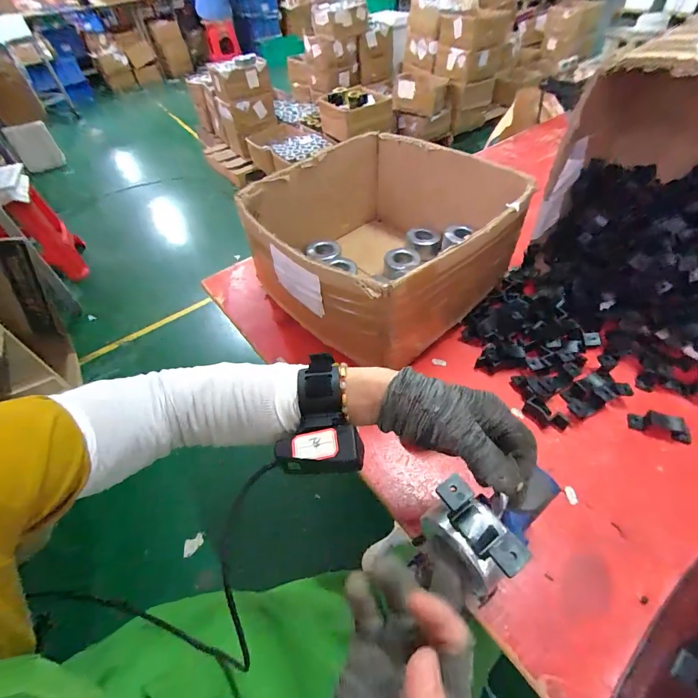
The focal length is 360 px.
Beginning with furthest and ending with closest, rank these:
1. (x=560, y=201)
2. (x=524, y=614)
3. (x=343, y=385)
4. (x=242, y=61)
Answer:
1. (x=242, y=61)
2. (x=560, y=201)
3. (x=524, y=614)
4. (x=343, y=385)

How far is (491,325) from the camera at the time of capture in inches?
21.75

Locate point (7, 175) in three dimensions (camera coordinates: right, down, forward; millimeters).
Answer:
(-1565, -794, 1665)

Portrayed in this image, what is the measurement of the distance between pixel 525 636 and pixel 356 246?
0.641 m

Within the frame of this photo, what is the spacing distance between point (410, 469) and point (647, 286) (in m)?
0.432

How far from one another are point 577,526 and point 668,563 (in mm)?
78

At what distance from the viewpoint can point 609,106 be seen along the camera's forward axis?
1.588ft

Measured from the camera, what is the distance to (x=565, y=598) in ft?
1.119

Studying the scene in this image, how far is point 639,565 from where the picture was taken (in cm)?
35.2

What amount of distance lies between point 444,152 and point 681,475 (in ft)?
1.804

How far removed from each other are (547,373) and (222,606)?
52.2 cm

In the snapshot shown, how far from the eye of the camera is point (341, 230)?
2.300ft

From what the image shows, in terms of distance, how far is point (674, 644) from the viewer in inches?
11.20

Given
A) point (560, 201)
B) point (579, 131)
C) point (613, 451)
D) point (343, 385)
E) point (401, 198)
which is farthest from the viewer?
point (401, 198)

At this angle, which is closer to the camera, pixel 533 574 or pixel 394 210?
pixel 533 574

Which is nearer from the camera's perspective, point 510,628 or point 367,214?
point 510,628

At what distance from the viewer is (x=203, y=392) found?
31.5 cm

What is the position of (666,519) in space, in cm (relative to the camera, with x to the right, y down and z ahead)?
(33.1, 17.8, 37.9)

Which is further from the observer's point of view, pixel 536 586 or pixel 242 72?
pixel 242 72

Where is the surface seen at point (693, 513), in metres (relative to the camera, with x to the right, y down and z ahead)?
(0.360, 0.172, 0.380)

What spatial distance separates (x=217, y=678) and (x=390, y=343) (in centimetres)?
41.0

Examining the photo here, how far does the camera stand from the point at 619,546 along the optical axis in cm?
36.5

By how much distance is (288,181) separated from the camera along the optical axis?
22.93 inches
